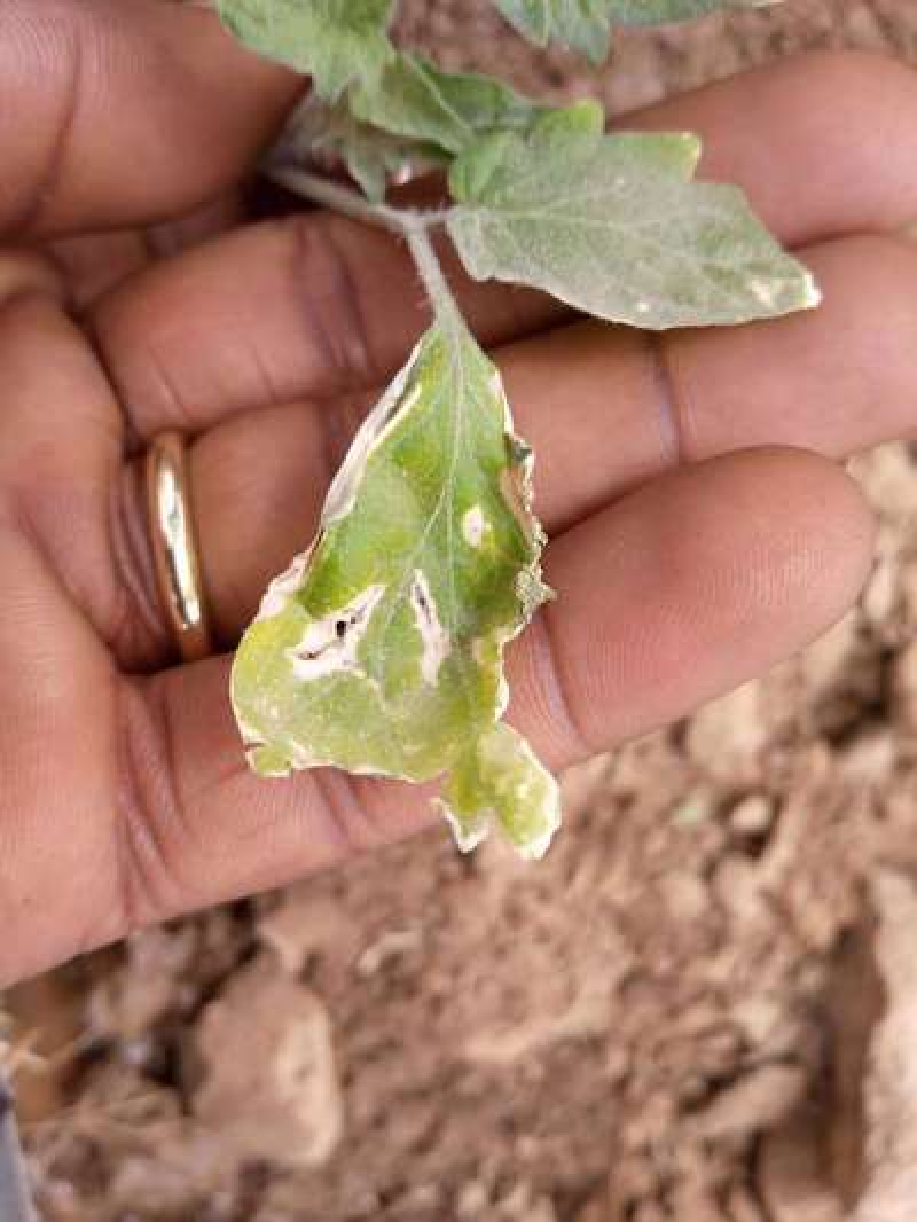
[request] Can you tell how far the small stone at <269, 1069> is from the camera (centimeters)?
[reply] 27.0cm.
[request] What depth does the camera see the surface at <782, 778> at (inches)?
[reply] 10.8in.
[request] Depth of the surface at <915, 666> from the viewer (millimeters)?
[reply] 270mm.
